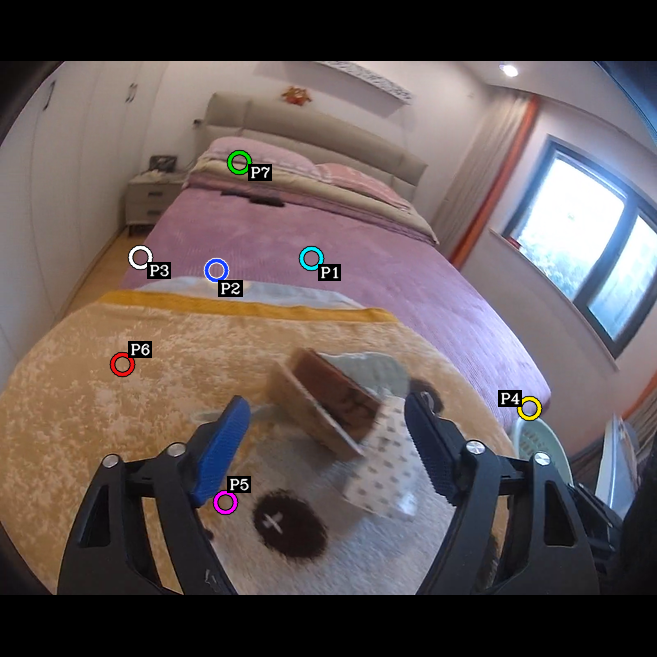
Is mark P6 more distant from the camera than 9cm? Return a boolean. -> True
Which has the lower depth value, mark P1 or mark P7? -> Mark P1
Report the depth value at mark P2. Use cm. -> ~59.4cm
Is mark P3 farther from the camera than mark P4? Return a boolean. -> False
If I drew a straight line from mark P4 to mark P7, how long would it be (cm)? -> ~173.1cm
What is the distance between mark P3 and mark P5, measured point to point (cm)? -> ~67.6cm
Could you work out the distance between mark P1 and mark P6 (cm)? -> ~72.9cm
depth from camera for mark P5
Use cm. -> ~12.5cm
